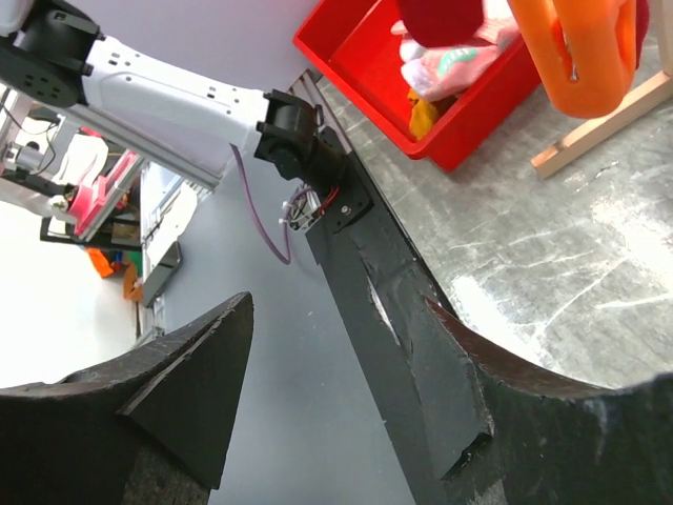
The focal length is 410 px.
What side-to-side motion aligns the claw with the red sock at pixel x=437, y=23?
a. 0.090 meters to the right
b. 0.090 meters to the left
a.
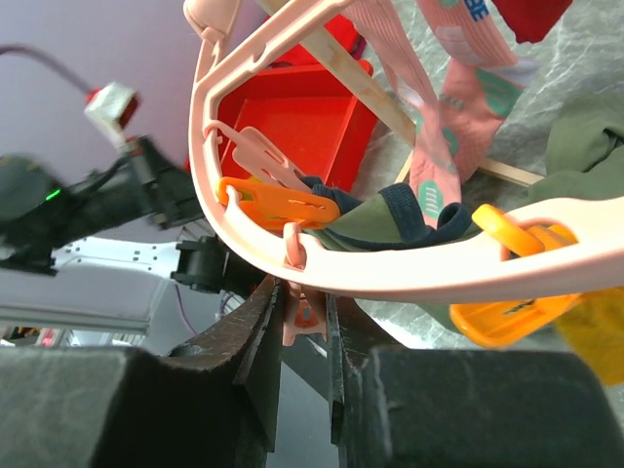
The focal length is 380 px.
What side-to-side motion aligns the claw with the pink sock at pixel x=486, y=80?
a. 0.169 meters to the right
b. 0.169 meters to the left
a.
